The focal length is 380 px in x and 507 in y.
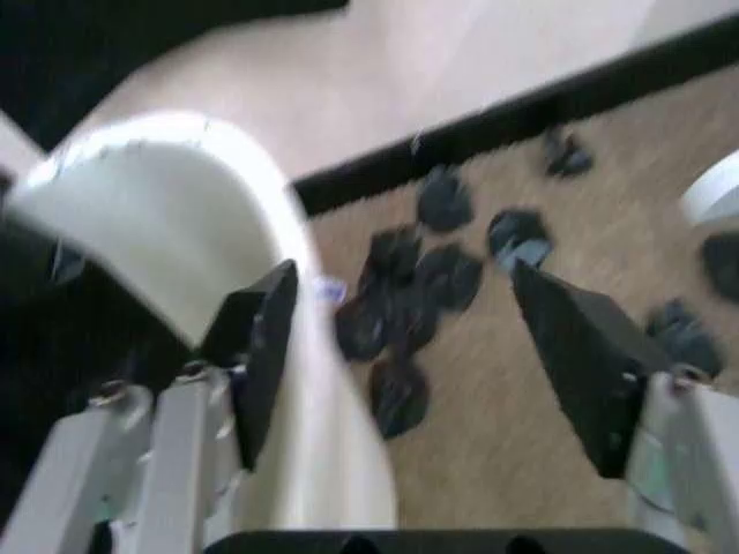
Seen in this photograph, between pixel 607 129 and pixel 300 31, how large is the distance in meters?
0.356

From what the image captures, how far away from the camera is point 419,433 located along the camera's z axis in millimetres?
372

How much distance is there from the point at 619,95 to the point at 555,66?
0.322 feet

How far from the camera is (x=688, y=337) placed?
333 millimetres

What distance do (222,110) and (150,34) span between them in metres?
0.094

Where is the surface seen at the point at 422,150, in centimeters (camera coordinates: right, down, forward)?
(6.7, -11.6, 45.1)

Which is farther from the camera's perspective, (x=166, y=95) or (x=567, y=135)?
(x=567, y=135)

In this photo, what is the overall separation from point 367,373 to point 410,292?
0.083 m

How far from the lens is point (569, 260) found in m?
0.392

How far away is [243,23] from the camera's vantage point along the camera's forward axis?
0.953 feet

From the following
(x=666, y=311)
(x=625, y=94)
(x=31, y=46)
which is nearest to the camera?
(x=31, y=46)

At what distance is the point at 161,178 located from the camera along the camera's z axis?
18.9 cm

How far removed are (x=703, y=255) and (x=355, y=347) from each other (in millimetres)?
351

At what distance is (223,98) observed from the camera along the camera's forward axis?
0.366m

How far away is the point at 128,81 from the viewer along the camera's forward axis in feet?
1.124

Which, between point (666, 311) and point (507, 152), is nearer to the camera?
point (666, 311)

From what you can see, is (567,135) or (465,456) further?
(567,135)

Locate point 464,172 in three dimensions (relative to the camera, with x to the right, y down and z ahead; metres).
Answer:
(0.122, -0.100, 0.465)

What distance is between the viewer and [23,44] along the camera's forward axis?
27.2 cm

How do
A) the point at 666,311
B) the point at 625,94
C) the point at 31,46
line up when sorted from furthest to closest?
the point at 625,94, the point at 666,311, the point at 31,46

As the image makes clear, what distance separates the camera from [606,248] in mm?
385

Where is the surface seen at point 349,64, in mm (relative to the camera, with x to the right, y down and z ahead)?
(-16, -153, 354)

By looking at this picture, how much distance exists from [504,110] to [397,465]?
0.315m
